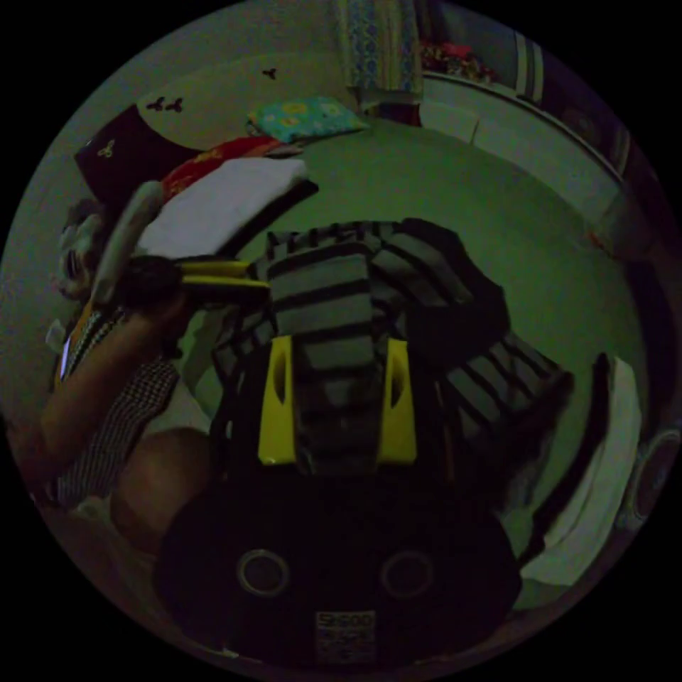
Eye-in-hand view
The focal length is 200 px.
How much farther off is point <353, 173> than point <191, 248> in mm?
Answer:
143 millimeters.
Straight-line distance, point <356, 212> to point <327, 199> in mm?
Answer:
91 millimeters.
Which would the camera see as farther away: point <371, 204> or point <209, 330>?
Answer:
Point <371, 204>.
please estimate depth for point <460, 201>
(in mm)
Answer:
375 millimeters.
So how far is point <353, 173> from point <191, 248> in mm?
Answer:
463 millimeters.
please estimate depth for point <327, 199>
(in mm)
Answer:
387 millimeters.
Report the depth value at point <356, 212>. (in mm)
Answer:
359 millimeters.
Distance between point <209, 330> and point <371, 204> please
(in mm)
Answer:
406 millimeters.
